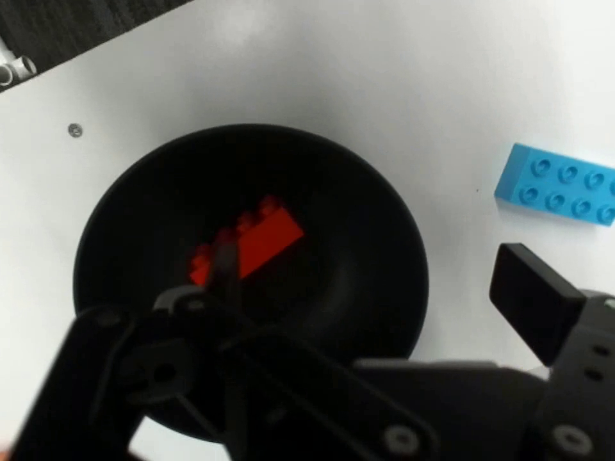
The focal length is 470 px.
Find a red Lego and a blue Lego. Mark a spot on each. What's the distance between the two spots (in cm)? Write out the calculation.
Red Lego: pixel (264, 237), depth ≈ 25.6 cm
Blue Lego: pixel (557, 184), depth ≈ 26.1 cm
Offset in the image plane ≈ 16.5 cm
Depth offset = 26.1 - 25.6 = 0.5 cm
Total distance = √(offset in the image plane² + depth offset²) = √(16.5² + 0.5²) = 16.5 cm
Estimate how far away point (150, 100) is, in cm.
26.1
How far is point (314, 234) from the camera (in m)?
0.277
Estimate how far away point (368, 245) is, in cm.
25.9
